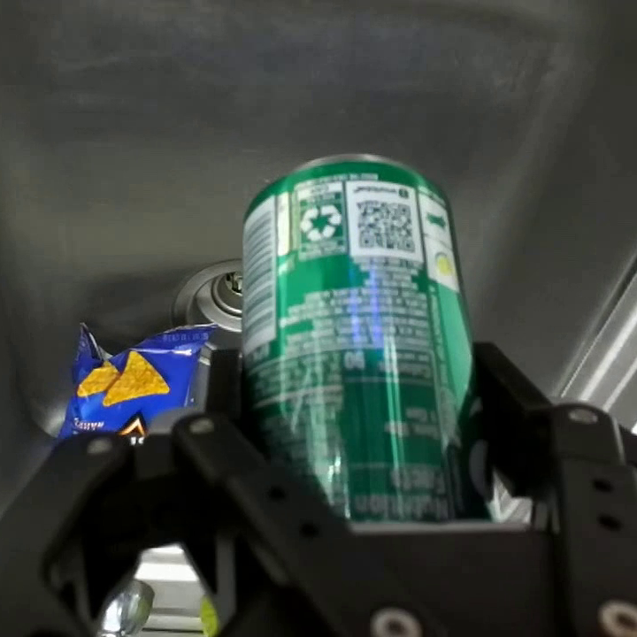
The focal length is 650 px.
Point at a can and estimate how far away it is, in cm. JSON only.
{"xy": [356, 339], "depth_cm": 13.8}
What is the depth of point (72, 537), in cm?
9.4
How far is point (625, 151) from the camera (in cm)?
31.0
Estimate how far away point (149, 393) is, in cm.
46.3
